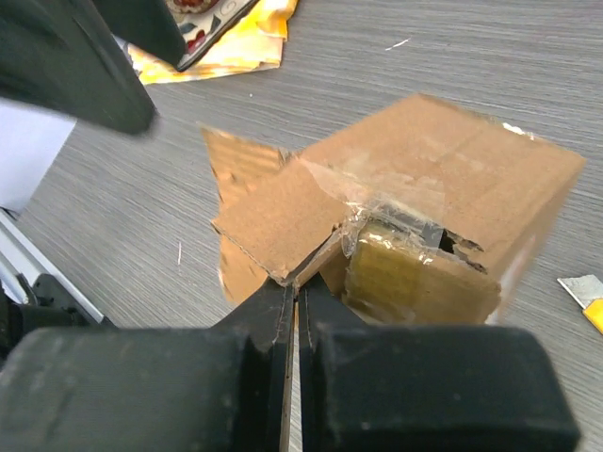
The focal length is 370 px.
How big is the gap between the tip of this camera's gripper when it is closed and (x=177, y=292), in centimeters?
24.9

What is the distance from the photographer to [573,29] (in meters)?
0.28

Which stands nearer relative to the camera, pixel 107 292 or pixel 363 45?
pixel 363 45

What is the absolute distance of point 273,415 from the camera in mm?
63

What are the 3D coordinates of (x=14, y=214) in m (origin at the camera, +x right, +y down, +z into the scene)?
(-0.454, -0.018, 0.574)

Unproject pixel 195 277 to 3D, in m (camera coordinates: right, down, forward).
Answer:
(-0.104, 0.050, 0.358)

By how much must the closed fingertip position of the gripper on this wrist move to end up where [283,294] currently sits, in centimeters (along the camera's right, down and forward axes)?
(-0.3, 0.1, -4.7)

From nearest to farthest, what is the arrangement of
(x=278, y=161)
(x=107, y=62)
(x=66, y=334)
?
(x=66, y=334), (x=107, y=62), (x=278, y=161)

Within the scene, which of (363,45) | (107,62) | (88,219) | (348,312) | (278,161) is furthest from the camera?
(88,219)

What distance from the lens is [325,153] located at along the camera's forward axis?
0.13 meters

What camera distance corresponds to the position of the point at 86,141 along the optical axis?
51.7cm

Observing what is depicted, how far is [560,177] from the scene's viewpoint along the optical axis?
12.7cm

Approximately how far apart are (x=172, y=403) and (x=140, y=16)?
0.682 ft

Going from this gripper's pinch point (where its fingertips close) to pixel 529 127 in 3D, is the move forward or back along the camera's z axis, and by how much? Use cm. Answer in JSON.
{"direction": "forward", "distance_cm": 12.0}

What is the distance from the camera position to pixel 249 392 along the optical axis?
0.04 meters

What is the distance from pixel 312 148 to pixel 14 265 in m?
0.54

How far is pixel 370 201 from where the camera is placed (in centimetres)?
11.1

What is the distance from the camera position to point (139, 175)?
0.44 metres

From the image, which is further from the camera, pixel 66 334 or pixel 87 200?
pixel 87 200

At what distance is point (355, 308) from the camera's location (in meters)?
0.12

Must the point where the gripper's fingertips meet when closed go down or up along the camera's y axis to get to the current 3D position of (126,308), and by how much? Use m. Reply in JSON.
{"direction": "down", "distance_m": 0.069}

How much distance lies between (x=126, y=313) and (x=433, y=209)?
0.36 m

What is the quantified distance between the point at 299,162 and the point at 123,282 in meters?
0.34

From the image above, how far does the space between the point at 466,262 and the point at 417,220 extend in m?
0.02

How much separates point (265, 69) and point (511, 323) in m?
0.34

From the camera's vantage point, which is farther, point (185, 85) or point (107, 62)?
point (185, 85)

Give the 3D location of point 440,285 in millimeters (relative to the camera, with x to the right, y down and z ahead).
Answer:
(39, 17, 103)
